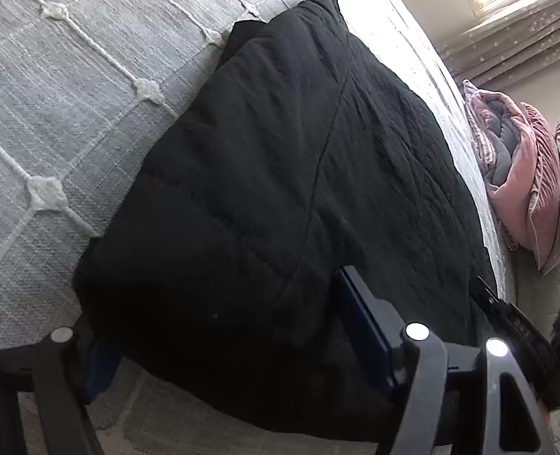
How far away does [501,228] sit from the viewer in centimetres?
106.7

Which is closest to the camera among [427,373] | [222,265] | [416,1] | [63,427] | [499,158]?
[63,427]

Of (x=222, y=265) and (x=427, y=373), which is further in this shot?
(x=222, y=265)

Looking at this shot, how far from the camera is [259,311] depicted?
98mm

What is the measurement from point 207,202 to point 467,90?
5.402 feet

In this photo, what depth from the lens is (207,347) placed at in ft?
0.291

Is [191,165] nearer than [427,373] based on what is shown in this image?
No

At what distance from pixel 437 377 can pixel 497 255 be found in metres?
1.022

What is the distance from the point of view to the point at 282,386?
10.4 cm

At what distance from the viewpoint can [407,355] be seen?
0.257ft

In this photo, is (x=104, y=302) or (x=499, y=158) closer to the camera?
(x=104, y=302)

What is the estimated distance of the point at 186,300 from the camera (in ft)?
0.276

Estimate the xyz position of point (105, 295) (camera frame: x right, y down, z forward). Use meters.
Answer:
(-0.047, 0.020, 0.074)

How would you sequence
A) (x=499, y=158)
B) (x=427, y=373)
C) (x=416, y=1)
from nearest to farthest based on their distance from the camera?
(x=427, y=373)
(x=499, y=158)
(x=416, y=1)

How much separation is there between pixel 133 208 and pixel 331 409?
10.9 cm

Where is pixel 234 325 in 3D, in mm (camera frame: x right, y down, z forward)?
(-13, 31, 92)

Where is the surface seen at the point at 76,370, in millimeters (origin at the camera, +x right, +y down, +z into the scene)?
(-51, 40, 62)

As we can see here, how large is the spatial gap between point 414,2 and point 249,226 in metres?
2.521

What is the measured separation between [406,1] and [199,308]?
2.544 m

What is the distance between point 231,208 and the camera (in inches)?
3.91

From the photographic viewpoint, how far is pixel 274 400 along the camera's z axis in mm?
105

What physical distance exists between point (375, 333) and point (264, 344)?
0.120 feet

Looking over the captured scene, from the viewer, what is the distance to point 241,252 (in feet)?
0.319
